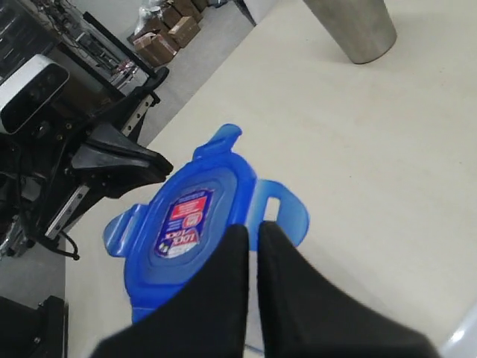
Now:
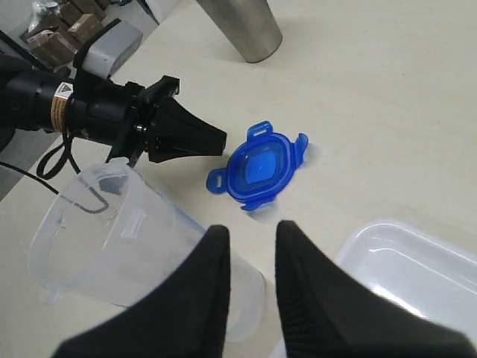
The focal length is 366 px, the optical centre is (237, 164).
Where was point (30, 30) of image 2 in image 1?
[135, 33]
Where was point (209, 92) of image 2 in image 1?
[308, 97]
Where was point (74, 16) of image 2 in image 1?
[175, 19]
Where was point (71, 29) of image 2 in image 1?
[171, 31]
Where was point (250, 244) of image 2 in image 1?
[352, 273]
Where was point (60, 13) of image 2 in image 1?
[162, 17]
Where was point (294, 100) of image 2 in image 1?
[410, 108]
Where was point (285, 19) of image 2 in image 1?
[400, 15]
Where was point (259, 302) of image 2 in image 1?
hidden
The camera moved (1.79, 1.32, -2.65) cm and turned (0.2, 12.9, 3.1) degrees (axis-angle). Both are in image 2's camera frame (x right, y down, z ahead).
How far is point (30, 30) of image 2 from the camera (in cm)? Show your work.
Same point in image 1: (135, 33)
Lens distortion: small
Corrected for the turn = (135, 33) rotated by (-0.2, -12.9, -3.1) degrees = (31, 30)
Shift in x = 31 - 30 = 1 px, too small to triangulate
Estimated depth ~ 330.8 cm
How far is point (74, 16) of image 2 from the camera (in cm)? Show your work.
Same point in image 1: (175, 19)
Lens distortion: small
Corrected for the turn = (175, 19) rotated by (-0.2, -12.9, -3.1) degrees = (77, 17)
Shift in x = 77 - 74 = 3 px, too small to triangulate
Estimated depth ~ 345.4 cm
